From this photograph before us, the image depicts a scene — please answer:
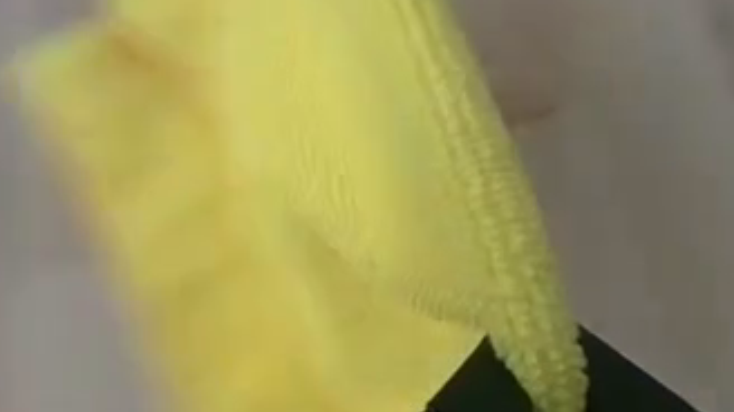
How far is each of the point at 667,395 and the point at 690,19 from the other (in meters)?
0.174

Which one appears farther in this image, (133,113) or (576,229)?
(133,113)

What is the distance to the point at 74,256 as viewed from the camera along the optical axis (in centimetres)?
20.5

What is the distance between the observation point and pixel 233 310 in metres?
0.189

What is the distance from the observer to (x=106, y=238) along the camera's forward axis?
206 millimetres

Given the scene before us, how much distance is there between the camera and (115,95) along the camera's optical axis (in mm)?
225

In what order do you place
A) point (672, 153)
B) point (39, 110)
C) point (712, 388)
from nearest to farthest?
point (712, 388) < point (672, 153) < point (39, 110)

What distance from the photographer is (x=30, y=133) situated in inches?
8.83

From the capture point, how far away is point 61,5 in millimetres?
244

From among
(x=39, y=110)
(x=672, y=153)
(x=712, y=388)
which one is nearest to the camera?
(x=712, y=388)

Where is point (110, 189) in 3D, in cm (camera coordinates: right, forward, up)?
(-6.9, 21.2, 0.4)

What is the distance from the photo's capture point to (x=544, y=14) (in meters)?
0.221

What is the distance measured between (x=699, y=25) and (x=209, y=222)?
0.156 meters

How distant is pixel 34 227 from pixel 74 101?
4.0 centimetres

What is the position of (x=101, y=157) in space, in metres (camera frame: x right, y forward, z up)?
(-0.073, 0.217, 0.013)

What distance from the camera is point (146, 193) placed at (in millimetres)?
210

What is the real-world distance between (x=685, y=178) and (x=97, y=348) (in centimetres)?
16.2

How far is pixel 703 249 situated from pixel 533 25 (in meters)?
0.085

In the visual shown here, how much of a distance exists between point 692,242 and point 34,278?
0.574 feet

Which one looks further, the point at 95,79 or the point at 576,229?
the point at 95,79

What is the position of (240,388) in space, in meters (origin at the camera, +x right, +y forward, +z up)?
(-0.030, 0.180, -0.044)

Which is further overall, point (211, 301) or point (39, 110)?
point (39, 110)

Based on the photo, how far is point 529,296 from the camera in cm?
8.7
